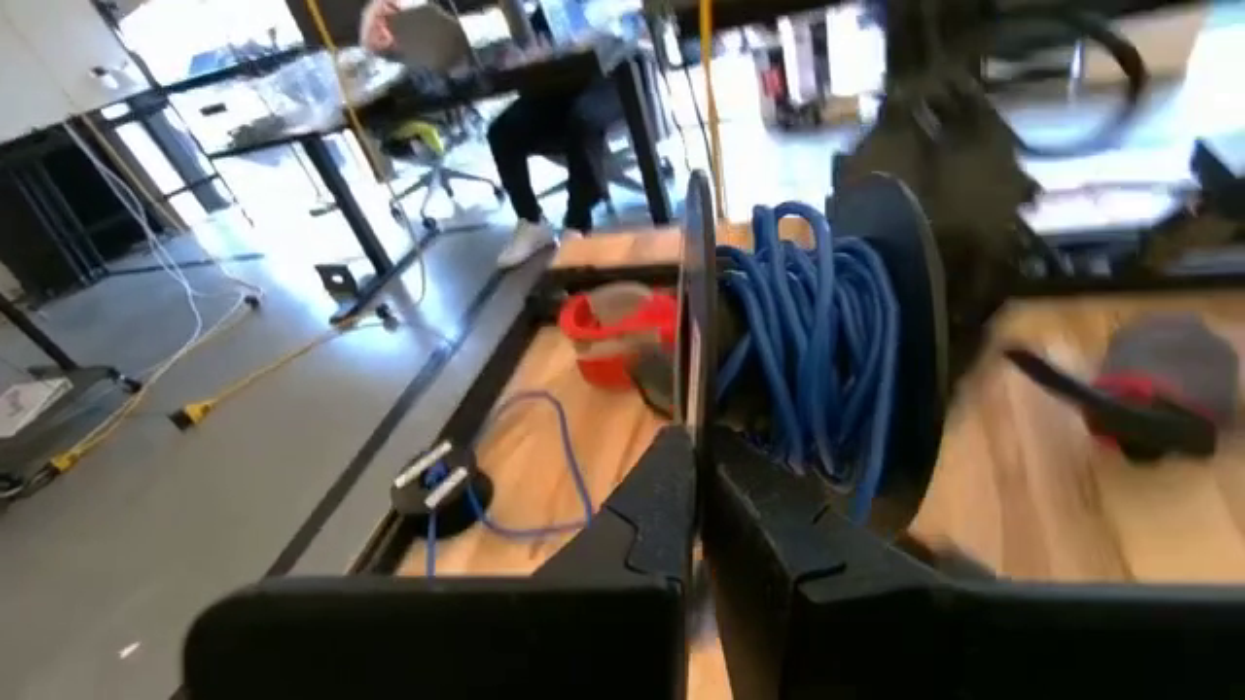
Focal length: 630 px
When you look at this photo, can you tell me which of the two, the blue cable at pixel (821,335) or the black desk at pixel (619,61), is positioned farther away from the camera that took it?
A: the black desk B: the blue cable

A

